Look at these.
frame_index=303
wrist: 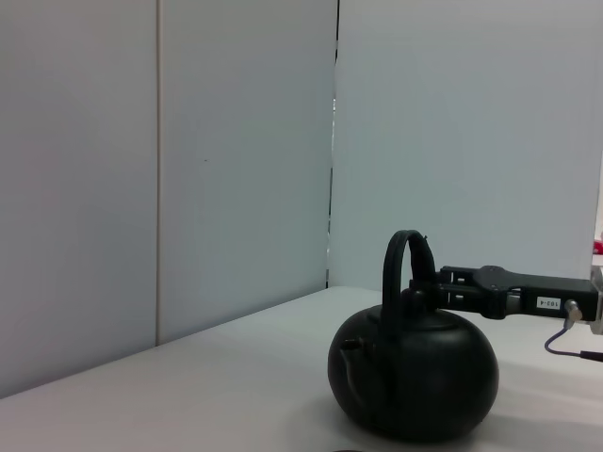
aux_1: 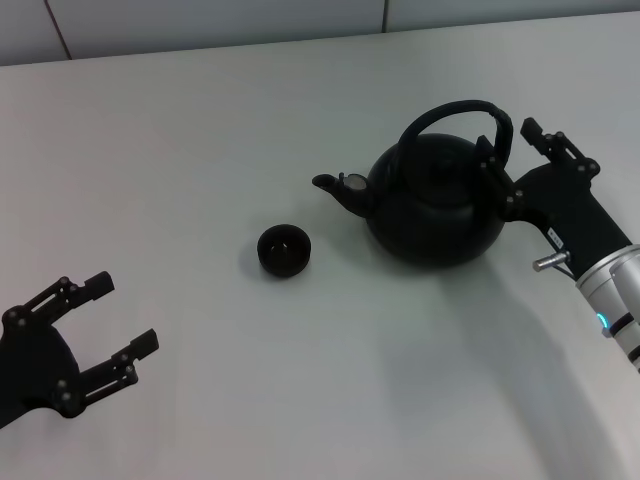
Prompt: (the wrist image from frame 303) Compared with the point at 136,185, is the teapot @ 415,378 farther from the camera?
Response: no

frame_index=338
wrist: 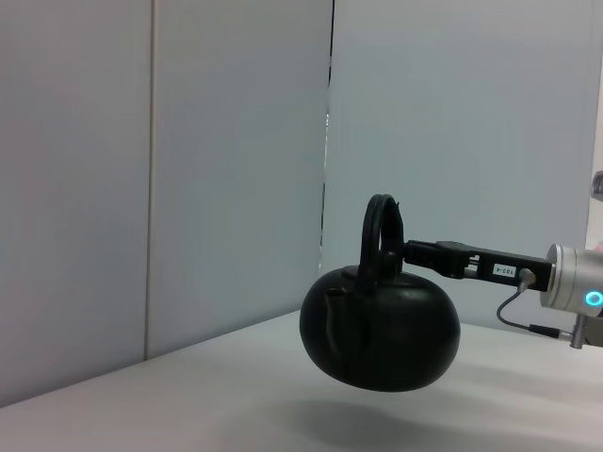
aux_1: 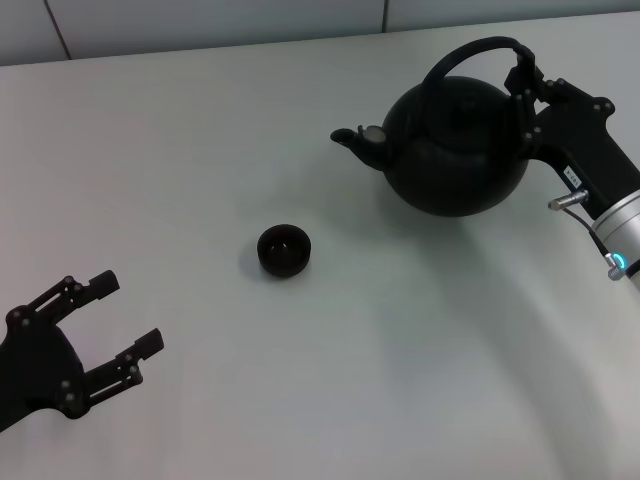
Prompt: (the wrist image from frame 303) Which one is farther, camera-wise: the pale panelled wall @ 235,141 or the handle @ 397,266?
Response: the pale panelled wall

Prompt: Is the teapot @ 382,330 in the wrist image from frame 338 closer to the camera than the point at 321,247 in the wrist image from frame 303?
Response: yes

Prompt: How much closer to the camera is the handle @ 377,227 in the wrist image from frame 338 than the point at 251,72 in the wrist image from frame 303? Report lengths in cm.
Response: 31.9 centimetres

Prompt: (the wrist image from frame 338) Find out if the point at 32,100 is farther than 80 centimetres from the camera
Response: no

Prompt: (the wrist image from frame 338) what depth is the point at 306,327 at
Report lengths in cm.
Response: 44.0 centimetres

